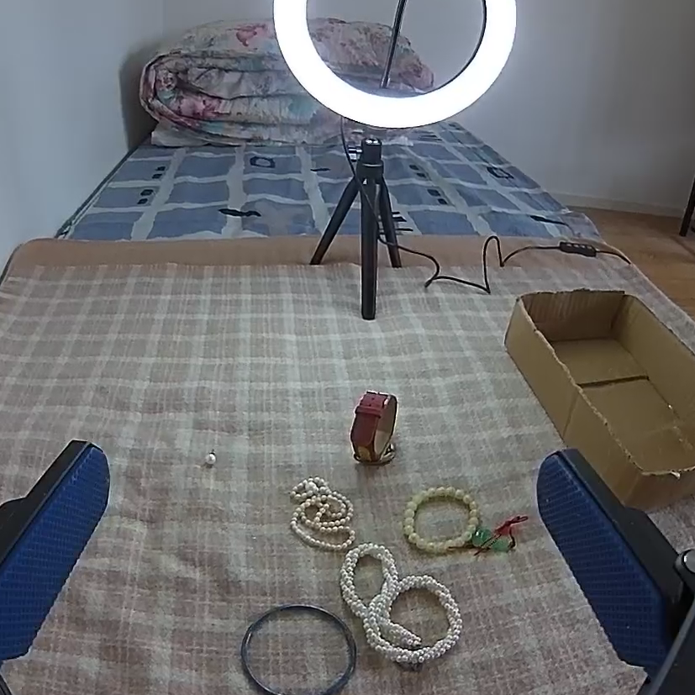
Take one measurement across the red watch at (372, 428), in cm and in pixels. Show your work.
Actual size ≈ 6.0 cm
Endpoints: (370, 465), (375, 391)
Apparent size = √((375 - 370)² + (465 - 391)²) = 74 px
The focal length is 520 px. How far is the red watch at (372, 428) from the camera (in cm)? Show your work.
Distance = focal length × actual size / apparent size = 520 × 6.0 / 74 = 42.2 cm
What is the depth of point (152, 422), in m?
0.431
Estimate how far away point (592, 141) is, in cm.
183.4
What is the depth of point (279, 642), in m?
0.274
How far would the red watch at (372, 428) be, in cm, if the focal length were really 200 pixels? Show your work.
Distance = focal length × actual size / apparent size = 200 × 6.0 / 74 = 16.2 cm
